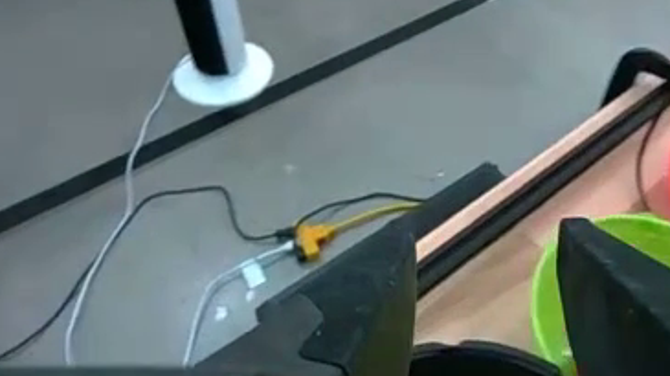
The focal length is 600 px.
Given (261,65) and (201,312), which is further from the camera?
(261,65)

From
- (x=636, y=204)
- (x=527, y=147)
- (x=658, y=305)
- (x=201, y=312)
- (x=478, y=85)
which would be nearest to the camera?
(x=658, y=305)

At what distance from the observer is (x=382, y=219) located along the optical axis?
60.86 inches

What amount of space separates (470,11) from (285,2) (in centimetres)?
68.0

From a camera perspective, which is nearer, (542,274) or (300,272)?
(542,274)

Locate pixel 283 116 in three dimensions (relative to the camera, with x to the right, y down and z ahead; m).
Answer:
(-0.147, -0.216, 1.814)

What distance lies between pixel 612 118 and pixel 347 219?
40.58 inches

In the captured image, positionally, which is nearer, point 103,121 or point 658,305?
point 658,305

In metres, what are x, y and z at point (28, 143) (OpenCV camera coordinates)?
(-0.852, -0.130, 1.829)

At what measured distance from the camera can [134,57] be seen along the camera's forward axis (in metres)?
2.04

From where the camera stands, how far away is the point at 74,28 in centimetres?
215.9

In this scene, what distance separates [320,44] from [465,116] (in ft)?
1.91

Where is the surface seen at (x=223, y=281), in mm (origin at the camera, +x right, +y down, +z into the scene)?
(-254, 216, 1478)

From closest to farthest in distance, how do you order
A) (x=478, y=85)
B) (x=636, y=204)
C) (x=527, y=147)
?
(x=636, y=204)
(x=527, y=147)
(x=478, y=85)

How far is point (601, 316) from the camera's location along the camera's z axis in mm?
80

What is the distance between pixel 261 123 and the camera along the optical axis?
71.03 inches

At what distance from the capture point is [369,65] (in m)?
1.93

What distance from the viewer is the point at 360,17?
82.96 inches

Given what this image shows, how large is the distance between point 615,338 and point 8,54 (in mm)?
2338

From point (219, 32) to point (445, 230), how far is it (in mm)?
1401

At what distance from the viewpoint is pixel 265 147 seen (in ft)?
5.72

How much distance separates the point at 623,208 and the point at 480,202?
133 millimetres

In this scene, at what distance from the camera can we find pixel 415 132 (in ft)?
5.67
